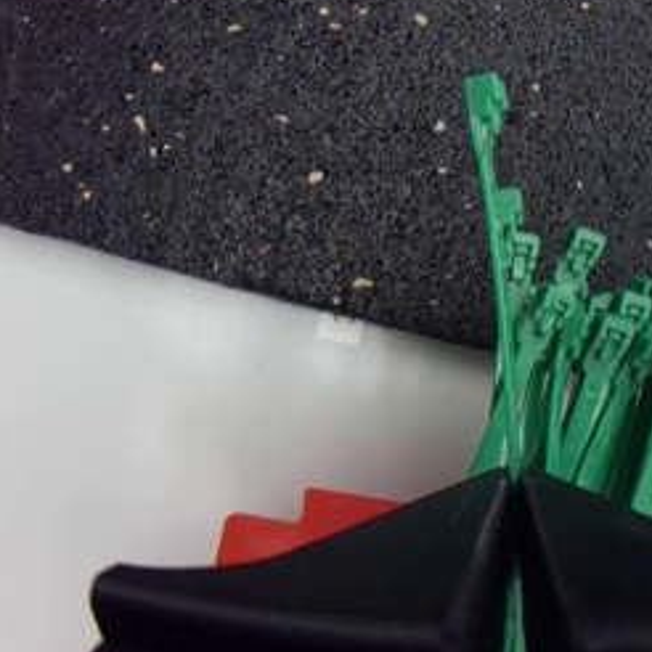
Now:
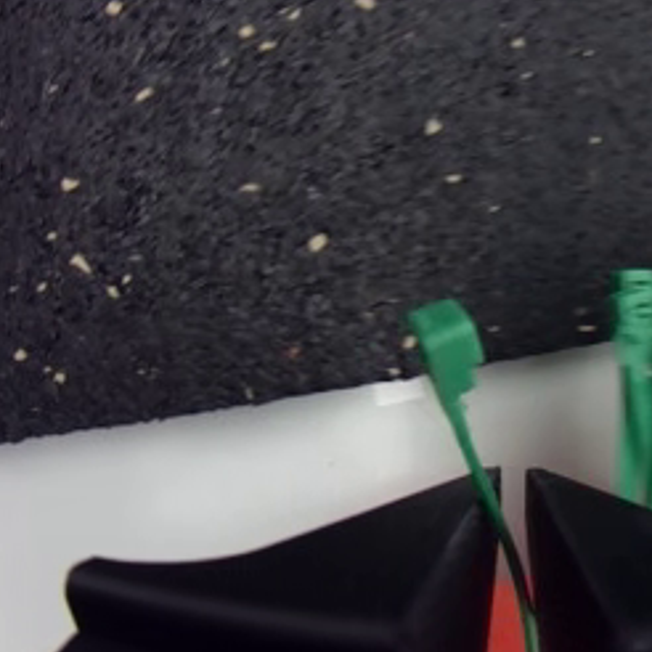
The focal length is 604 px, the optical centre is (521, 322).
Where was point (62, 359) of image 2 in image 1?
[94, 183]
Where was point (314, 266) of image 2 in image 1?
[305, 193]
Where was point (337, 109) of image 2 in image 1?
[369, 88]
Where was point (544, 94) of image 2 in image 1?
[545, 133]
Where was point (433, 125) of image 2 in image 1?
[440, 125]
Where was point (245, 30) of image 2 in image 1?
[323, 10]
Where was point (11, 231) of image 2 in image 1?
[103, 82]
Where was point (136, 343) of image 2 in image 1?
[152, 194]
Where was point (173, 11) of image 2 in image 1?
out of view
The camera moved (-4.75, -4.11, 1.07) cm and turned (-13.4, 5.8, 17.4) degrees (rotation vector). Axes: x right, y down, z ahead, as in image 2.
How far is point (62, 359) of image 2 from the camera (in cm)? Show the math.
Match in image 1: (94, 183)
Lens distortion: too large to triangulate
Depth ~ 11.9 cm
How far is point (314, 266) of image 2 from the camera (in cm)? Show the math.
Match in image 1: (305, 193)
Lens distortion: too large to triangulate
Depth ~ 15.1 cm
